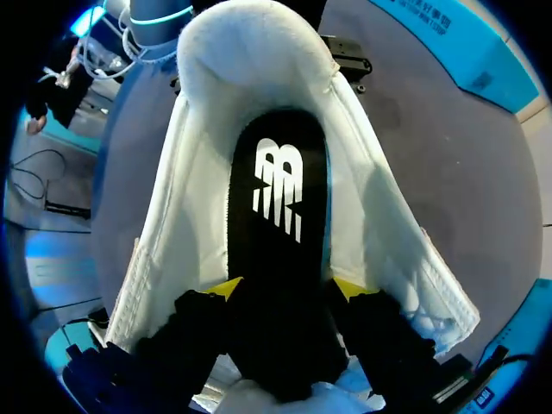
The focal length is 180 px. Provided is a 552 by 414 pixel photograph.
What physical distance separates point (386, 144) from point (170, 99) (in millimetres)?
259

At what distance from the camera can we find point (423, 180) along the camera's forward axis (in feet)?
0.411

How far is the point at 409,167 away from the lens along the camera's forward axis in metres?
0.128

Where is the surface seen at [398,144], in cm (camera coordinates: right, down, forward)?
(9.8, -6.0, 13.0)

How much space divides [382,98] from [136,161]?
291mm

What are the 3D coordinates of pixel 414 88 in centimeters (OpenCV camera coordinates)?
(14.4, -14.1, 13.2)

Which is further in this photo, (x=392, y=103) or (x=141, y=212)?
(x=141, y=212)

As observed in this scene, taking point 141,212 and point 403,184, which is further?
point 141,212

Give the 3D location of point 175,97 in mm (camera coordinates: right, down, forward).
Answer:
(-145, -149, 166)

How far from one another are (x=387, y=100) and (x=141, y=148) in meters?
0.290

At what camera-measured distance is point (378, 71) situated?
139 mm

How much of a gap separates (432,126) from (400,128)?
46 millimetres

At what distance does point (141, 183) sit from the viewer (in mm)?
159

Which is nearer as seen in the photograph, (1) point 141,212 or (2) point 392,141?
(2) point 392,141

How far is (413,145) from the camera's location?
128mm

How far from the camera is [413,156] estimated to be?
12.8 cm

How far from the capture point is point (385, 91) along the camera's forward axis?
0.445 feet

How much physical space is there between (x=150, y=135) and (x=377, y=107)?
0.849 ft

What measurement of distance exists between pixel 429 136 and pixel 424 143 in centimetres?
1.3

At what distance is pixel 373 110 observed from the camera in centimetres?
13.6

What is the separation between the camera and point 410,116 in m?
0.131
